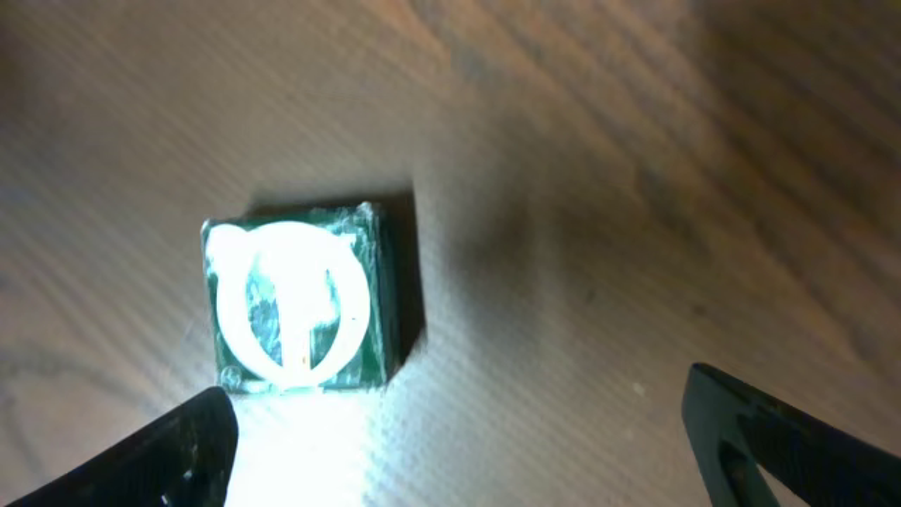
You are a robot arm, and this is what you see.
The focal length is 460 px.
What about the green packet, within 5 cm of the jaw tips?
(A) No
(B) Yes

A

